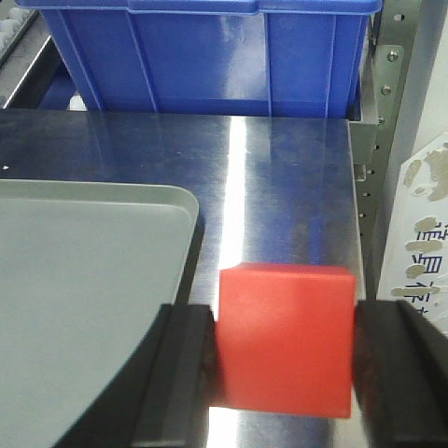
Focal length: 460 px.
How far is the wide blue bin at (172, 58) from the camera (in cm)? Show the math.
Actual size ≈ 31.9 cm
Edges: (63, 58), (359, 58)
Size in the image = 359 - 63 = 296 px
Depth = focal length · actual size / size in the image = 460 · 31.9 / 296 = 49.6 cm
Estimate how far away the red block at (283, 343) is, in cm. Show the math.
Actual size ≈ 3.4 cm
Edges: (281, 412), (287, 265)
Size in the image = √((287 - 281)² + (412 - 265)²) = 147 px
Depth = focal length · actual size / size in the image = 460 · 3.4 / 147 = 10.6 cm
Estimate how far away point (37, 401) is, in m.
0.288
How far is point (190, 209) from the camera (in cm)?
40.7
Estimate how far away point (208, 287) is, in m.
0.361
